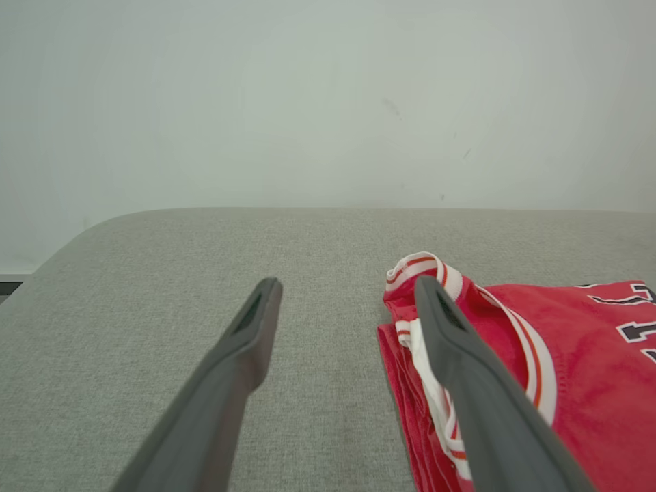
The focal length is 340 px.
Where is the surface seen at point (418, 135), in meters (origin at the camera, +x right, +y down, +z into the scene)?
(0.175, -0.211, 0.642)

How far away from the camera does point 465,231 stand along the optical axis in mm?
373

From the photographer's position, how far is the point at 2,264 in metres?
0.78

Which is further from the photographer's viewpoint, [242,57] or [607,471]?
[242,57]

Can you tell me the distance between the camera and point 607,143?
0.65m

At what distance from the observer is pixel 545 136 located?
643mm

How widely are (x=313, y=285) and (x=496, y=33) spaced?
22.11 inches

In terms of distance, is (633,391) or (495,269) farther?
(495,269)

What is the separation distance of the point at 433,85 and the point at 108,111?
0.58m

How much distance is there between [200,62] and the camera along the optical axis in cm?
57.7

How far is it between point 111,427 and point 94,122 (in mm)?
625

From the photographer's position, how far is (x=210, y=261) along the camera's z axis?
323 millimetres

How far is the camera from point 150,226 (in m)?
0.40

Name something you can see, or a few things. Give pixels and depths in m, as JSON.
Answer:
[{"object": "garment", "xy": [587, 368], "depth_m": 0.172}]

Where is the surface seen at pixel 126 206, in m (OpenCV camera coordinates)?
(-0.416, -0.082, 0.706)

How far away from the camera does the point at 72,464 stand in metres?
0.17

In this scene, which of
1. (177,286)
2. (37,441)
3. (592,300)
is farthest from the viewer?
(177,286)

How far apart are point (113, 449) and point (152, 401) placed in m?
0.03
